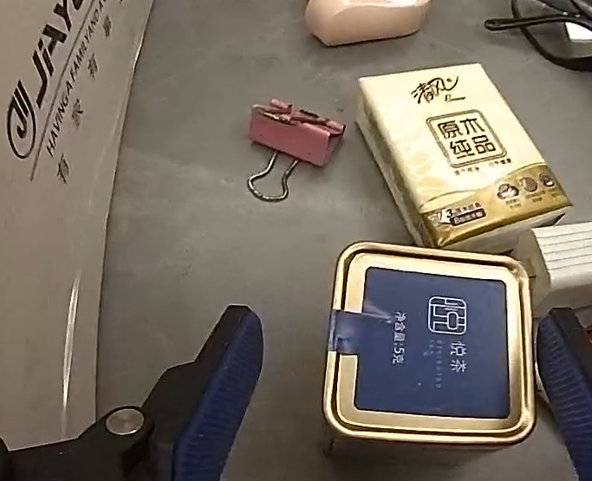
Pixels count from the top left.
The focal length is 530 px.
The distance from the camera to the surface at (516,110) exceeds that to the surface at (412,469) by 68 mm.
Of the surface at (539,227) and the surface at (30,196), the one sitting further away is the surface at (539,227).
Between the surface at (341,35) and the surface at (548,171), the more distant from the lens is the surface at (341,35).
